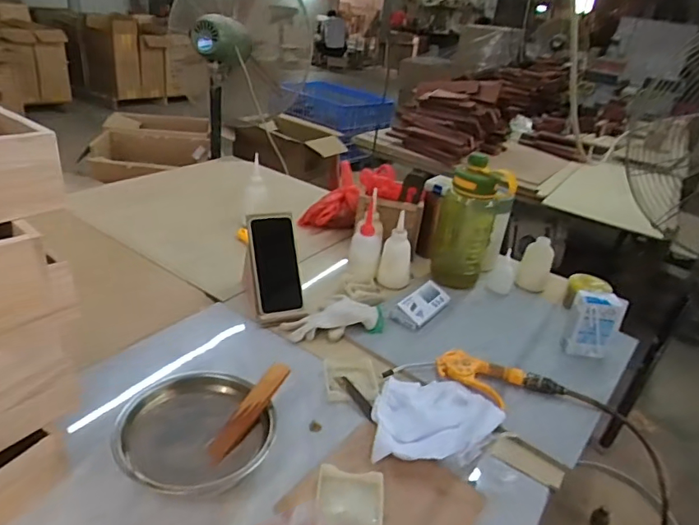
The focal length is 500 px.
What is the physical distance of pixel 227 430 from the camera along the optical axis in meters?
0.58

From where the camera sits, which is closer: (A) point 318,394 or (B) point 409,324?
(A) point 318,394

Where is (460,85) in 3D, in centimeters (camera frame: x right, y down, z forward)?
(52.3, -83.3, 235.1)

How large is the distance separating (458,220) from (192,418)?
0.68 meters

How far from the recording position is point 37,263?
390mm

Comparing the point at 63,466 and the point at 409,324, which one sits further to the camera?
the point at 409,324

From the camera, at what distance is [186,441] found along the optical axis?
57.0 centimetres

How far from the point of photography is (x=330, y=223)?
3.971ft

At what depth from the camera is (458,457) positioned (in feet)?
2.04

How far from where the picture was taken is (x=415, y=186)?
42.00 inches

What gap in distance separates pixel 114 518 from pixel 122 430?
0.09 m

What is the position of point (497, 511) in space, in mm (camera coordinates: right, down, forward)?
(173, 291, 582)

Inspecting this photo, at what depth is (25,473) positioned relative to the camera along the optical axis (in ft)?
1.69

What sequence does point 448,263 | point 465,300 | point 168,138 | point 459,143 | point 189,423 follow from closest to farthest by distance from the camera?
point 189,423 → point 465,300 → point 448,263 → point 459,143 → point 168,138

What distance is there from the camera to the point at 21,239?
376mm

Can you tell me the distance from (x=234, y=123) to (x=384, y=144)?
749 millimetres

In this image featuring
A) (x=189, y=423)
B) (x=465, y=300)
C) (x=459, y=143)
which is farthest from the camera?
(x=459, y=143)

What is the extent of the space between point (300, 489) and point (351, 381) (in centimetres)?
19.3

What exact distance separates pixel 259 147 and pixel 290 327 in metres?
1.78

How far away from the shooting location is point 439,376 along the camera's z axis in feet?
2.59

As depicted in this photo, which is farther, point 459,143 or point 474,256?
point 459,143

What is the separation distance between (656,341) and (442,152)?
1102 mm

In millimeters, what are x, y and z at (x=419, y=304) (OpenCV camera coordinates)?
(130, 77, 921)
